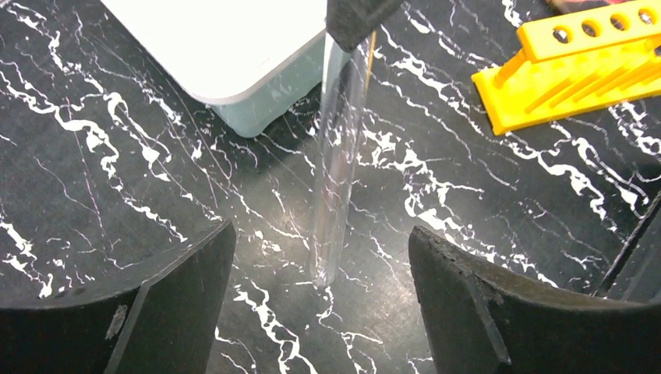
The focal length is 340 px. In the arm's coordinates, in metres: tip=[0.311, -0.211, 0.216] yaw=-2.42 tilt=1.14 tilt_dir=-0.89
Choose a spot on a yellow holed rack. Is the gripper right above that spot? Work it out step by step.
Yellow holed rack: pixel (574, 85)
Going straight down, the gripper lands at: (304, 257)
Gap right in the image ≈ 0.271 m
Gap up in the image ≈ 0.169 m
Image right, in the arm's axes = (cos(yaw), sin(yaw)) = (cos(-2.42), sin(-2.42)) = (-0.751, -0.661)
Image up, in the arm's axes = (-sin(yaw), cos(yaw)) = (0.661, -0.751)
Move = gap right × image right + gap up × image up = 0.271 × (-0.751, -0.661) + 0.169 × (0.661, -0.751) = (-0.092, -0.306) m
Goal = tip + move = (0.311, -0.211) + (-0.092, -0.306) = (0.219, -0.517) m
Length of the move = √((-0.092)² + (-0.306)²) = 0.320 m
Lined up (within 0.02 m)? 0.320 ≥ 0.02, so no
